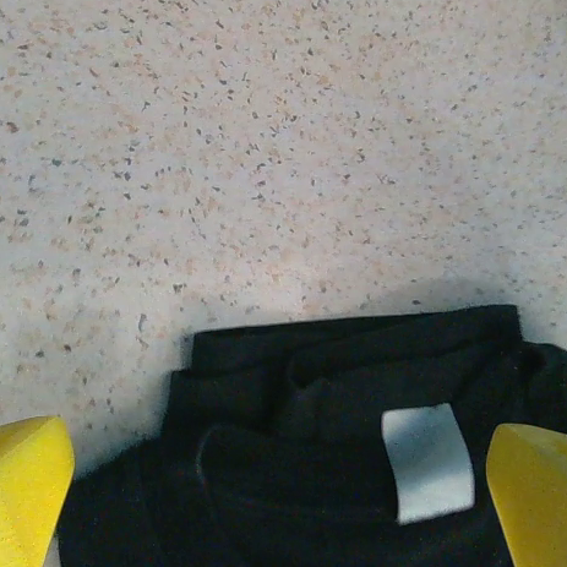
What left/right and up/down correction puts the black fabric at 265,472 dead ahead of the jaws? [inches] Return JSON. Count right and down as positive. Answer: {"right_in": -0.2, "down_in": 2.5}
How far are the pincers' tips from the white label at 423,437? [inches] Return JSON. Answer: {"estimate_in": 4.7}
how far forward must the claw go to be level with the black fabric at 265,472
[inches] Return JSON. Answer: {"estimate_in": 1.9}
